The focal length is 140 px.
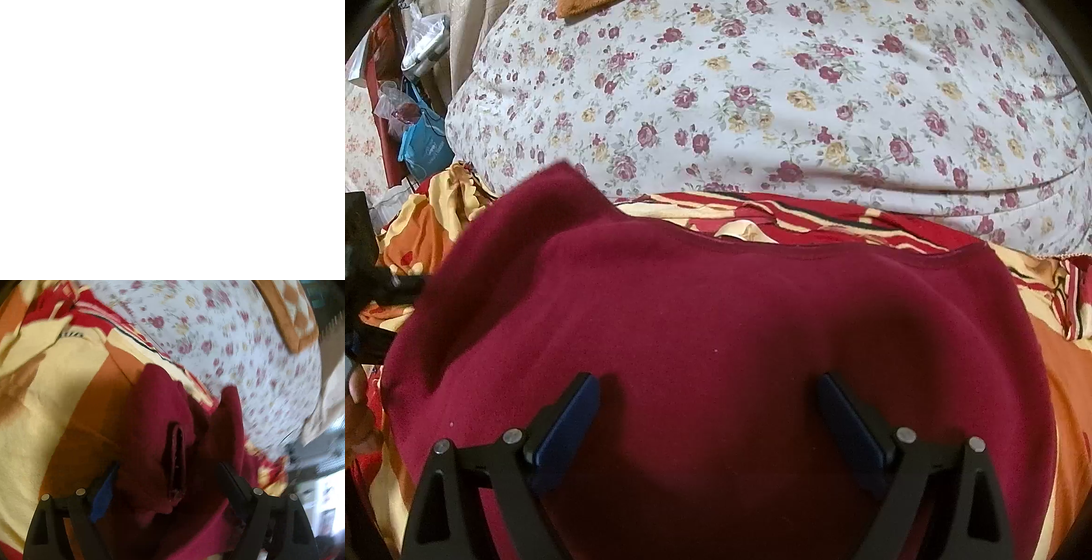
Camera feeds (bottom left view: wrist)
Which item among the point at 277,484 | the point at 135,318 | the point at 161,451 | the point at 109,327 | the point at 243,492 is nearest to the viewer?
the point at 243,492

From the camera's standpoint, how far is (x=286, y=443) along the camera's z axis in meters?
0.67

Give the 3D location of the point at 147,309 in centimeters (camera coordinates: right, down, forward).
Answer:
(-4.5, -20.8, 19.6)

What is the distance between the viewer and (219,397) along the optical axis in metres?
0.35

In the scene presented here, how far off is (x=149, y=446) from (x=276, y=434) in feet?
2.22

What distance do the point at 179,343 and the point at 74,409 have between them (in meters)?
0.23

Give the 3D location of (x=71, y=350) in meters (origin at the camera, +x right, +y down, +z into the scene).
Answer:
(-0.115, -0.081, 0.113)

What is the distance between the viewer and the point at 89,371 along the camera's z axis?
129 millimetres

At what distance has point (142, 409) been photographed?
115 mm

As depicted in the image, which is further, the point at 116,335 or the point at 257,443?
the point at 257,443

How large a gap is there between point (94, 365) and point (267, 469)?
68.5 centimetres

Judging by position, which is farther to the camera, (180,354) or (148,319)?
(180,354)

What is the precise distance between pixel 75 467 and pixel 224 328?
34.6 cm

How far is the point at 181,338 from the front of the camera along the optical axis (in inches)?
9.59

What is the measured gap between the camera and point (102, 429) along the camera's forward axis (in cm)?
12.0

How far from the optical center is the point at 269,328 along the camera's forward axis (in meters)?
0.25

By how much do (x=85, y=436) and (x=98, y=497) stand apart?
0.06 metres

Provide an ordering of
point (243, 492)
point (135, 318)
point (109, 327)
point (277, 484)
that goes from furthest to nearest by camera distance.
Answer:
1. point (277, 484)
2. point (135, 318)
3. point (109, 327)
4. point (243, 492)

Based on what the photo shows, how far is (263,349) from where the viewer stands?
0.30 m

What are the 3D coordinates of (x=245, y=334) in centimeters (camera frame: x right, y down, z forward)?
(18.1, -21.5, 26.3)

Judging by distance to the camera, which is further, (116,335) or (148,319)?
(148,319)

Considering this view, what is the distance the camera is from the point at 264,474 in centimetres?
48.8

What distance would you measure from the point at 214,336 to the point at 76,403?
0.28 meters
